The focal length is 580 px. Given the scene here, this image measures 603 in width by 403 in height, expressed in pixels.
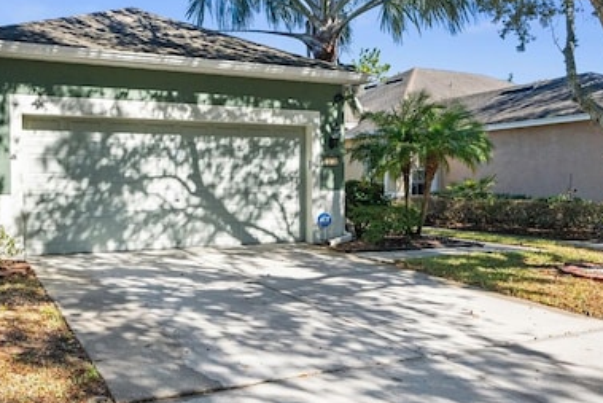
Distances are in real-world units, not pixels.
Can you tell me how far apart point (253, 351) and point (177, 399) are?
40.3 inches

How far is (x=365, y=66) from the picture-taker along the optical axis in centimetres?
2540

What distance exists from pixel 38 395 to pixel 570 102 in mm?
16692

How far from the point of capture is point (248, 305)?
19.3ft

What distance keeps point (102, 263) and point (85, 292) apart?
2.01 m

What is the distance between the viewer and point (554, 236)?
13490 millimetres

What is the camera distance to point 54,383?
11.5 feet

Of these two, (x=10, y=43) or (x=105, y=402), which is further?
(x=10, y=43)

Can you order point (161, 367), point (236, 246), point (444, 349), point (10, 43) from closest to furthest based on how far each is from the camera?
point (161, 367)
point (444, 349)
point (10, 43)
point (236, 246)

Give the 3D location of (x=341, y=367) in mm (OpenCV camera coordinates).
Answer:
(271, 1167, 4139)

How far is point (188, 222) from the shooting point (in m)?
9.88

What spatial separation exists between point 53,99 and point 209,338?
5467 mm

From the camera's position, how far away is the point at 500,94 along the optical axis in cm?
2159

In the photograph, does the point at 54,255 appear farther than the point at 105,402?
Yes

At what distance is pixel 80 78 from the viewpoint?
862cm

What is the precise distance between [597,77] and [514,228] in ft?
21.6

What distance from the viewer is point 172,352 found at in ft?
14.0

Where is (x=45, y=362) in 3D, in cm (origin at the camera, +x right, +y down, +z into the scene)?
(-177, 111, 385)

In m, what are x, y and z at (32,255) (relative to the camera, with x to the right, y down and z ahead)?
(-4.13, 0.83, 8.51)

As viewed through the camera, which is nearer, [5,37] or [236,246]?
[5,37]

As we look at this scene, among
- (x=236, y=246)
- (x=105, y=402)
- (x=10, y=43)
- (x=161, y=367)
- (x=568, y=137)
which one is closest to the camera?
(x=105, y=402)

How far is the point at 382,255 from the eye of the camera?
9581 mm

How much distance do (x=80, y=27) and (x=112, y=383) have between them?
25.5 feet
